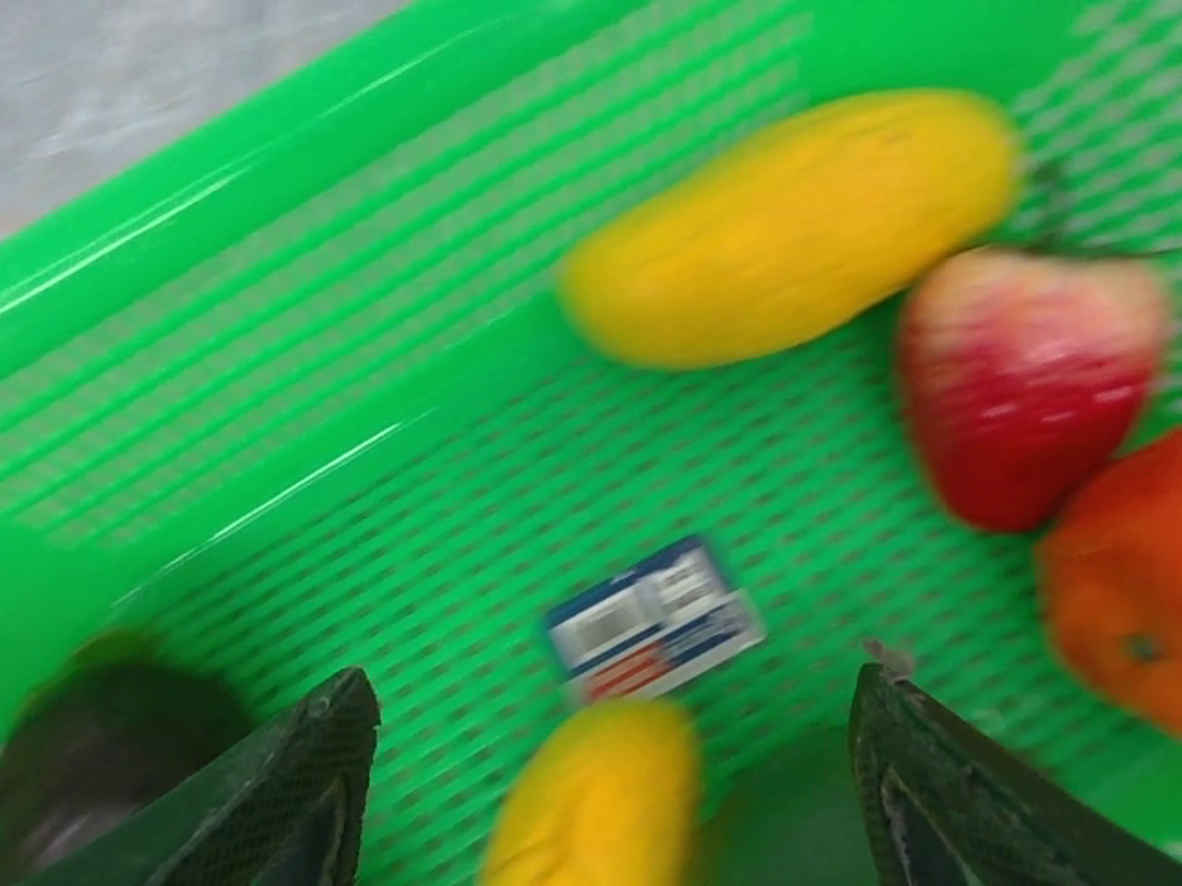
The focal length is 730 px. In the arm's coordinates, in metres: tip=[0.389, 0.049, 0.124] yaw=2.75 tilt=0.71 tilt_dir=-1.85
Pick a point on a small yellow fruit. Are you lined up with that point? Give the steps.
Small yellow fruit: pixel (601, 785)
Going straight down, the gripper lands at: (651, 666)
Gap right in the picture ≈ -0.009 m
Gap up in the picture ≈ -0.023 m
Picture right, in the arm's axes = (cos(yaw), sin(yaw)) = (cos(2.75), sin(2.75)) = (-0.924, 0.382)
Picture up, in the arm's axes = (-sin(yaw), cos(yaw)) = (-0.382, -0.924)
Move = gap right × picture right + gap up × picture up = -0.009 × (-0.924, 0.382) + (-0.023) × (-0.382, -0.924) = (0.017, 0.018) m
Goal = tip + move = (0.389, 0.049) + (0.017, 0.018) = (0.406, 0.067) m
Length of the move = √(0.017² + 0.018²) = 0.025 m
Lined up (within 0.02 m)? 0.025 ≥ 0.02, so no
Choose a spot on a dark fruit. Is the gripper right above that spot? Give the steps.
Dark fruit: pixel (93, 730)
Going straight down, the gripper lands at: (651, 666)
Gap right in the picture ≈ -0.123 m
Gap up in the picture ≈ -0.012 m
Picture right, in the arm's axes = (cos(yaw), sin(yaw)) = (cos(2.75), sin(2.75)) = (-0.924, 0.382)
Picture up, in the arm's axes = (-sin(yaw), cos(yaw)) = (-0.382, -0.924)
Move = gap right × picture right + gap up × picture up = -0.123 × (-0.924, 0.382) + (-0.012) × (-0.382, -0.924) = (0.118, -0.036) m
Goal = tip + move = (0.389, 0.049) + (0.118, -0.036) = (0.507, 0.013) m
Length of the move = √(0.118² + (-0.036)²) = 0.123 m
Lined up (within 0.02 m)? 0.123 ≥ 0.02, so no
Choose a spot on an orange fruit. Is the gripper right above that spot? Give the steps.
Orange fruit: pixel (1118, 628)
Going straight down, the gripper lands at: (651, 666)
Gap right in the picture ≈ 0.102 m
Gap up in the picture ≈ 0.010 m
Picture right, in the arm's axes = (cos(yaw), sin(yaw)) = (cos(2.75), sin(2.75)) = (-0.924, 0.382)
Picture up, in the arm's axes = (-sin(yaw), cos(yaw)) = (-0.382, -0.924)
Move = gap right × picture right + gap up × picture up = 0.102 × (-0.924, 0.382) + 0.010 × (-0.382, -0.924) = (-0.098, 0.030) m
Goal = tip + move = (0.389, 0.049) + (-0.098, 0.030) = (0.291, 0.079) m
Length of the move = √((-0.098)² + 0.030²) = 0.102 m
Lined up (within 0.02 m)? 0.102 ≥ 0.02, so no
